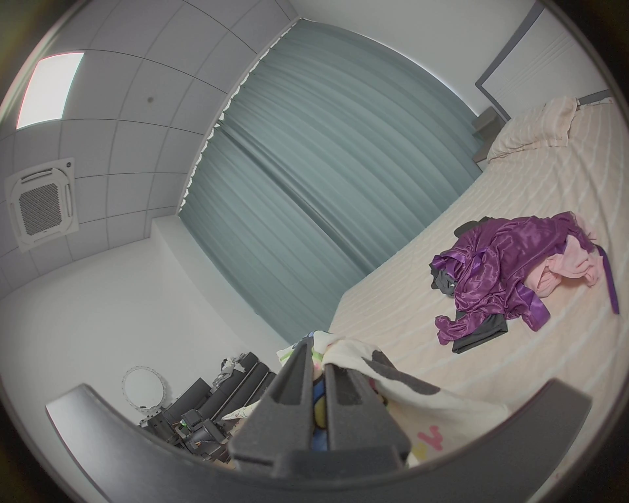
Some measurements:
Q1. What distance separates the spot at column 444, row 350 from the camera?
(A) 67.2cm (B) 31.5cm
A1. B

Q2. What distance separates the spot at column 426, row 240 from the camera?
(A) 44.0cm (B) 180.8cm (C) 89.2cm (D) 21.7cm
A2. C

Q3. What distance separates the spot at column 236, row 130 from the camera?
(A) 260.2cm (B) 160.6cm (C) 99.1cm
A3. B

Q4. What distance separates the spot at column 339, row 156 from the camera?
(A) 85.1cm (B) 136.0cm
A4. B

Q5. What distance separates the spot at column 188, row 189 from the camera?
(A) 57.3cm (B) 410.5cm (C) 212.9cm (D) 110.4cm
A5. C

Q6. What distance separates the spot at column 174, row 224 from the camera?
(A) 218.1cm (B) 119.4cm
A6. A

